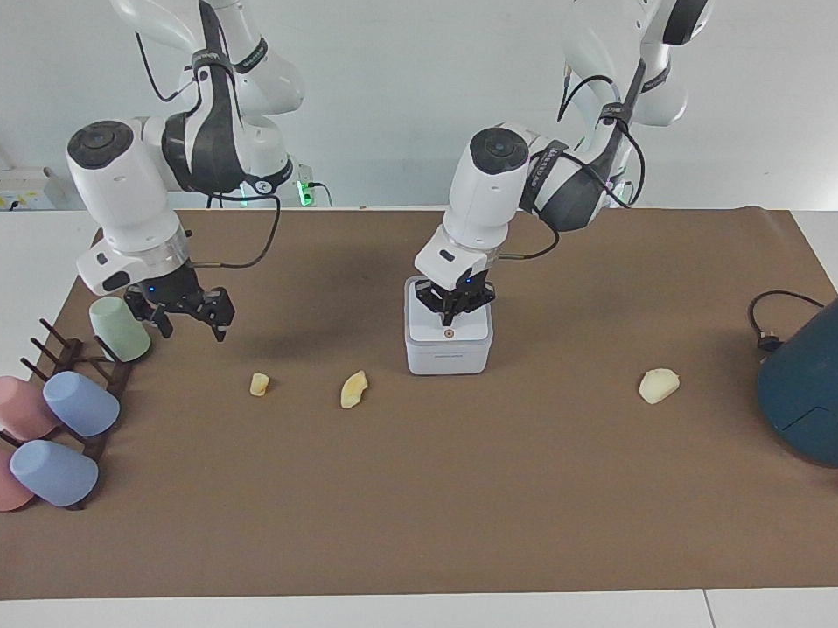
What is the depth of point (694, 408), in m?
0.96
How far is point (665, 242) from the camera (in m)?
1.20
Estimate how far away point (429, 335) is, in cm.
90.0
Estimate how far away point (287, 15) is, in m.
1.48
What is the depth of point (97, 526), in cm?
82.3
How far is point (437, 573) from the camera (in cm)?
79.6
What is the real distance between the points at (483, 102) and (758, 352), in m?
1.13
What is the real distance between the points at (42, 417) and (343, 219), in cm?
67.3
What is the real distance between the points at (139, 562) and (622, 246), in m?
1.07
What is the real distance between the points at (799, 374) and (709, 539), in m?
0.30
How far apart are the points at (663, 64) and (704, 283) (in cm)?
44.8
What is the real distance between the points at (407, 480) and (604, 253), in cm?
64.8
